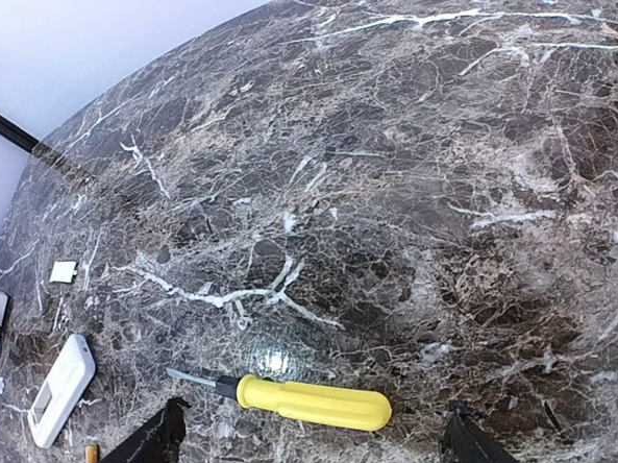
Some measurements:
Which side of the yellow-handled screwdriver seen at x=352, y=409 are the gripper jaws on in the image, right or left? left
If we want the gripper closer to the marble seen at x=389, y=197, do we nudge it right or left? right
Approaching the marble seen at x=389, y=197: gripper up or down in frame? up
